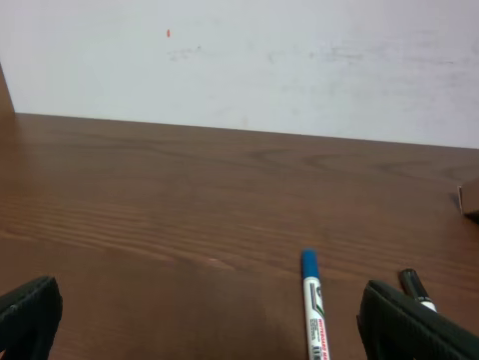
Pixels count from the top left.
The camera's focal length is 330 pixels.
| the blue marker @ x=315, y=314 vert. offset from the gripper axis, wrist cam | Down 14.1 centimeters. |
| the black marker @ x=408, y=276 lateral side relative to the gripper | Right. |
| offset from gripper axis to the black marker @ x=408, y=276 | Right 19.0 centimeters, then down 14.3 centimeters. |
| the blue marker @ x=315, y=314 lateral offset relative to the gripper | Right 8.8 centimeters. |
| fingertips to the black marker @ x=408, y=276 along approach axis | 16.3 centimeters. |
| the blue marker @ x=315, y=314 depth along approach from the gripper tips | 11.8 centimeters. |
